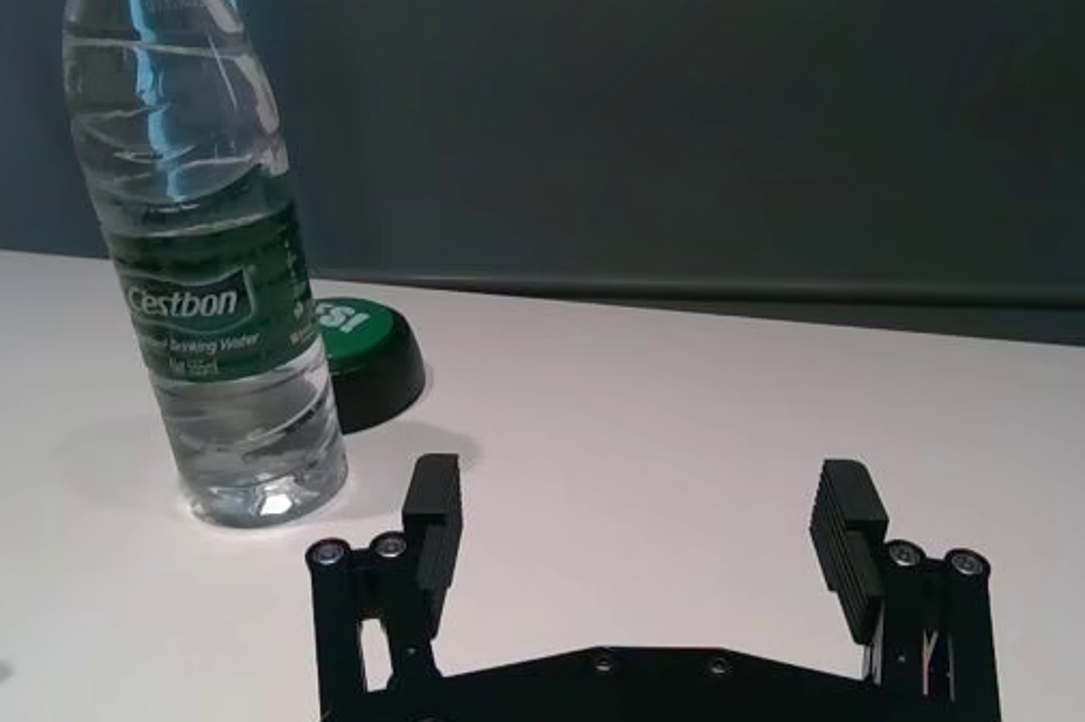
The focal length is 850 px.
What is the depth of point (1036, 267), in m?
0.786
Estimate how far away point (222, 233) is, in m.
0.266
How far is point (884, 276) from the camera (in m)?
0.814
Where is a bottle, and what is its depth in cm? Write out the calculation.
Position in the image: (192, 218)
Edge pixels: (93, 208), (286, 155)
Size in the image = sqrt((286 - 93)^2 + (208 - 155)^2) = 200 px
Real size: about 6.2 cm
Distance from the camera = focal length * real size / size in the image = 850 * 6.2 / 200 = 26.4 cm
